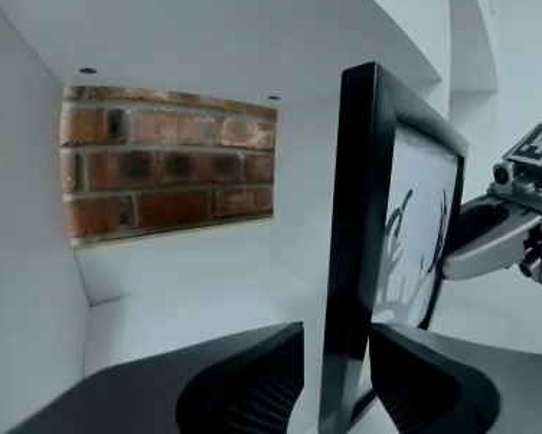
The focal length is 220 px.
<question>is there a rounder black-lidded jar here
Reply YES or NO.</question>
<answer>NO</answer>
<question>Is the gap between the camera and pixel 316,231 smaller than 0.2 m? Reply YES or NO.</question>
<answer>NO</answer>
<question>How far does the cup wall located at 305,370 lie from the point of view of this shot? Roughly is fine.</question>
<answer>I can't spot any cup wall.</answer>
<question>So how far away from us is pixel 382,51 in this picture? Roughly is fine.</question>
<answer>The depth is 0.11 m.</answer>
